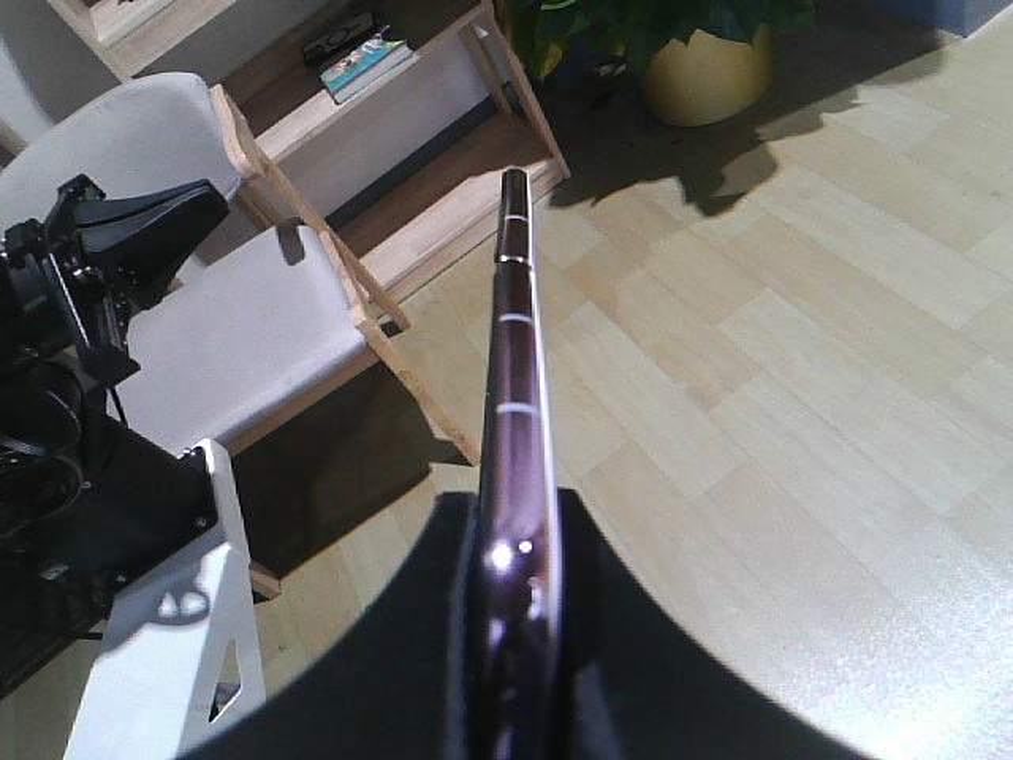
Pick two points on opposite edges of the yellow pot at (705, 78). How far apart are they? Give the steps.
Real size ≈ 27.7 cm
Opposite edges: (641, 83), (771, 74)
Size in the image = √((771 − 641)² + (83 − 74)²) = 130 px
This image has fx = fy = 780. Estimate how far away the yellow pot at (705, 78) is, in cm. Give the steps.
Distance = focal length × real size ÷ size in the image = 780 × 27.7 ÷ 130 = 166.2 cm
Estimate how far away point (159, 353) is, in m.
1.360
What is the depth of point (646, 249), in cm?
163.6
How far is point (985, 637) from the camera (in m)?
0.998
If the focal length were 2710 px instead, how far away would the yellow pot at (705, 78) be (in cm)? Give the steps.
Distance = focal length × real size ÷ size in the image = 2710 × 27.7 ÷ 130 = 577.4 cm
